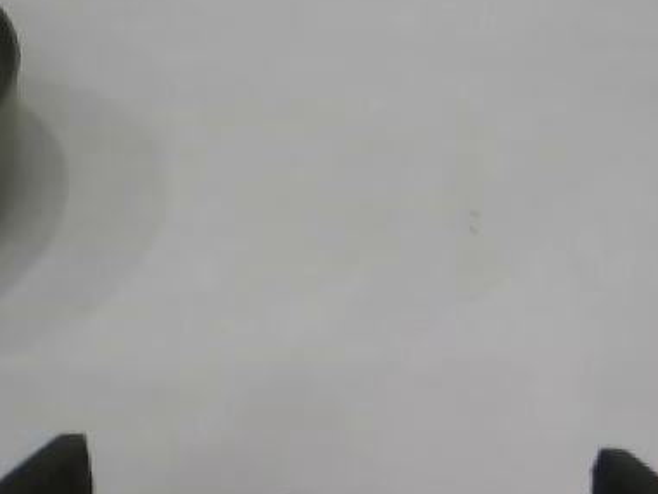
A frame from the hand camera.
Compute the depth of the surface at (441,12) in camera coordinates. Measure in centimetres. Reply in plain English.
Its depth is about 60.0 cm.
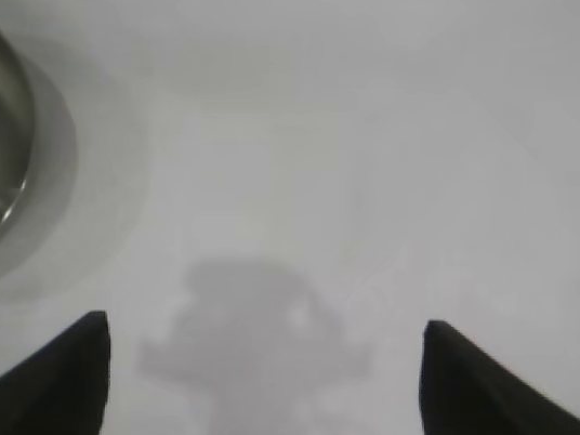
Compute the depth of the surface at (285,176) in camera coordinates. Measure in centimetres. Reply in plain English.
Its depth is about 45.4 cm.
